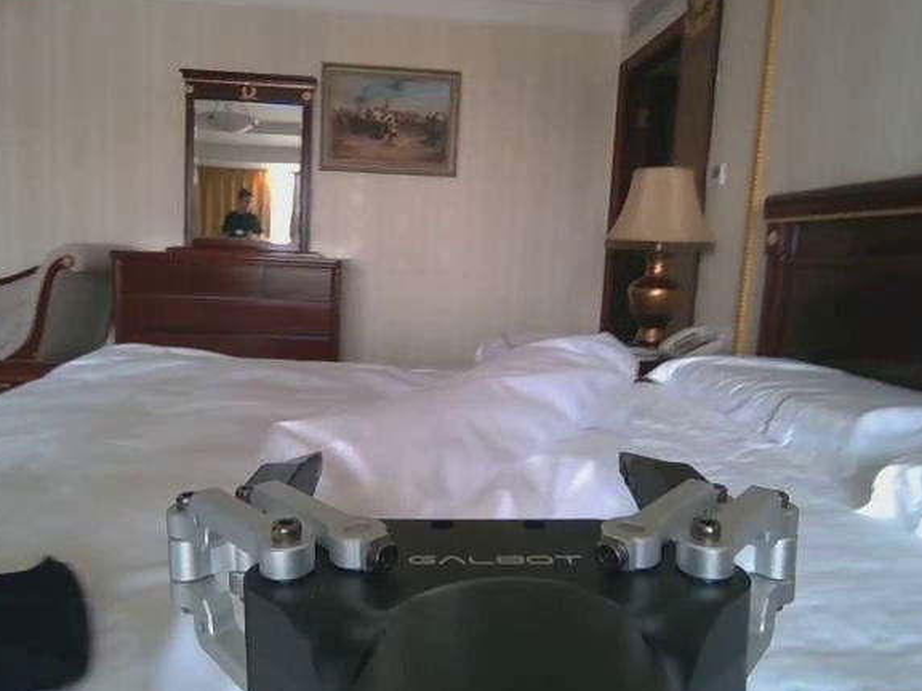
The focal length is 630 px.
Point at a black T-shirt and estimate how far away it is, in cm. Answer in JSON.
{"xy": [242, 224], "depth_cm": 363.9}
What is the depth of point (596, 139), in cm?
378.0
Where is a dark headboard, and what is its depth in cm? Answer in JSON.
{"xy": [863, 256], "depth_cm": 168.5}
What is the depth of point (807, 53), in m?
2.023
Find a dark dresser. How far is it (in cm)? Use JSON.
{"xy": [216, 296], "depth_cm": 323.3}
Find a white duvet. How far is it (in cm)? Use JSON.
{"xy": [68, 467], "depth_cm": 87.9}
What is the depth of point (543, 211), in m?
3.806
